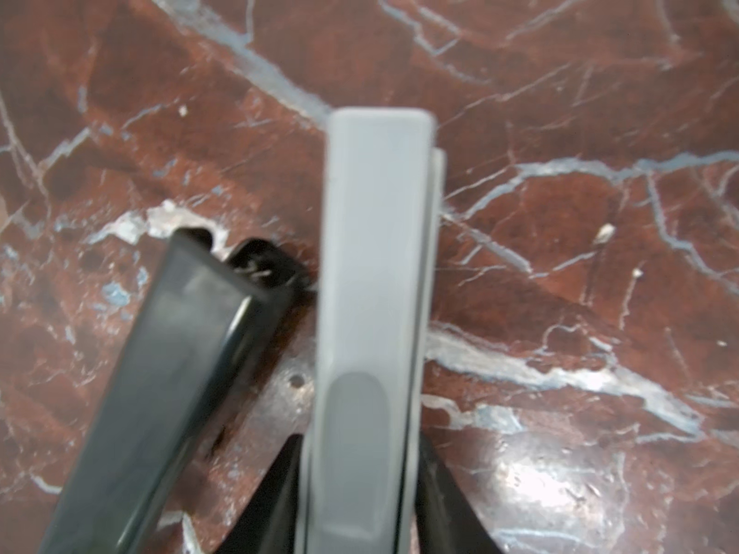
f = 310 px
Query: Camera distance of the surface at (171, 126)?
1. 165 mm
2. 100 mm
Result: 2. 100 mm
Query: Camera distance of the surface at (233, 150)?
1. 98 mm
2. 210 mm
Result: 1. 98 mm
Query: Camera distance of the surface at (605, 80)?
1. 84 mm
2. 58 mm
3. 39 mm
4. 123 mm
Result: 1. 84 mm
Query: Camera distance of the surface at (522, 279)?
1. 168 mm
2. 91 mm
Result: 2. 91 mm
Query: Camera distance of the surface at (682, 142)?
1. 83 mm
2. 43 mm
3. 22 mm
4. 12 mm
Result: 1. 83 mm
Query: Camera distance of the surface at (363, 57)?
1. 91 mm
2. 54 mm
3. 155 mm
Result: 1. 91 mm
